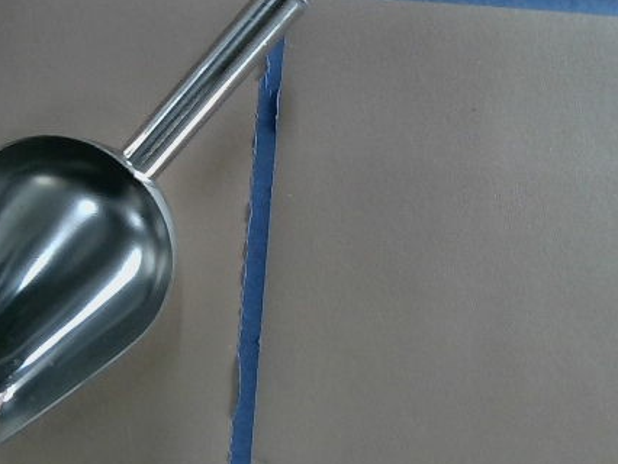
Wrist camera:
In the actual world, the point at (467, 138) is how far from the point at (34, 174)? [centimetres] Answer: Roughly 20 cm in a straight line.
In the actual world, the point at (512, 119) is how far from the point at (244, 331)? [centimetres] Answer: Roughly 16 cm in a straight line.
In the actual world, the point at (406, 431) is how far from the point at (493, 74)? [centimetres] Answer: Roughly 17 cm in a straight line.
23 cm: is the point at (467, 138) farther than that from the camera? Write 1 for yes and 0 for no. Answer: 1
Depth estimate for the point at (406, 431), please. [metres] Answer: Approximately 0.32 m.
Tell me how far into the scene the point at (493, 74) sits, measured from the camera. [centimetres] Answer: 32 cm from the camera.
